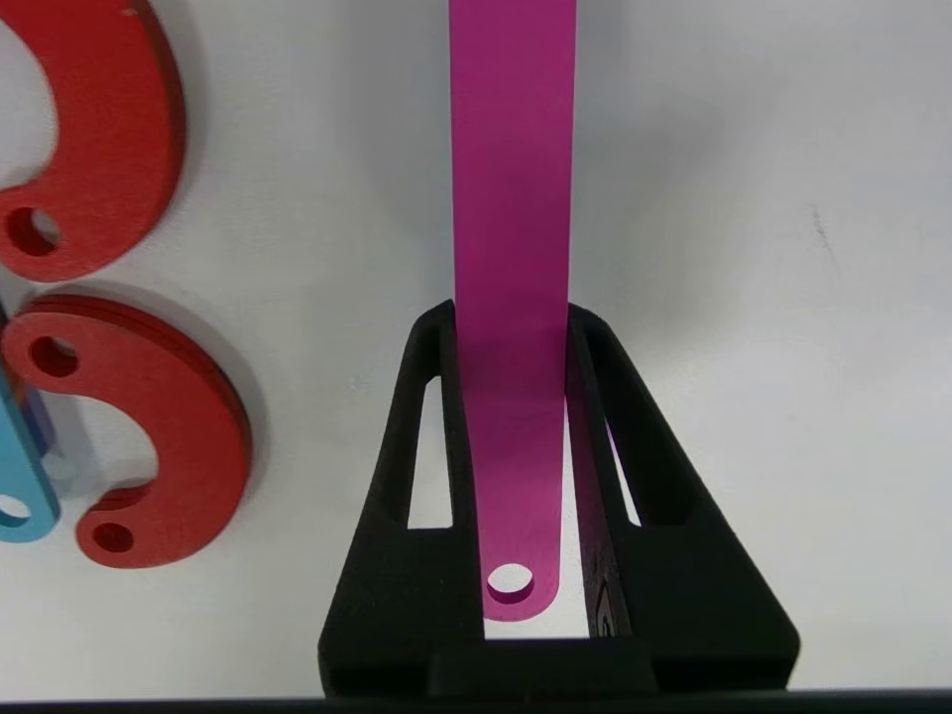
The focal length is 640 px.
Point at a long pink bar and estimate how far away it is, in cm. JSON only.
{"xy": [512, 198], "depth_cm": 10.6}
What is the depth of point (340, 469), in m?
0.159
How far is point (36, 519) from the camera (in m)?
0.150
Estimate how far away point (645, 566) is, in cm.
7.4
